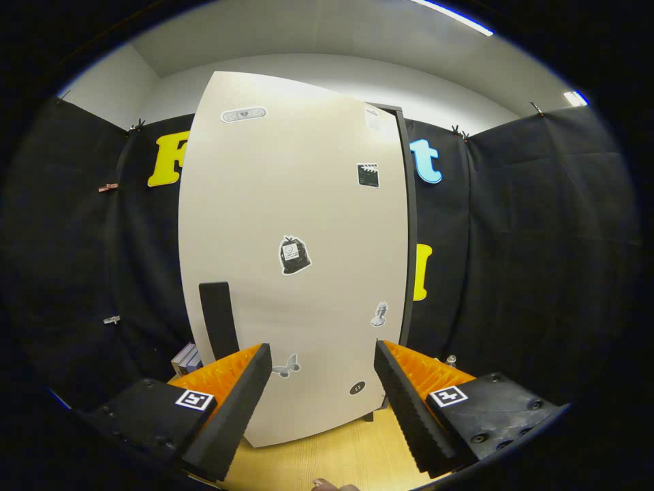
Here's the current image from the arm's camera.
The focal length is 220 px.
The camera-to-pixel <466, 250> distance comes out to 100.8 centimeters.
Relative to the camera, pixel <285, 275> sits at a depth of 27.0 centimeters.
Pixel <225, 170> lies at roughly 22.7 centimeters from the camera.
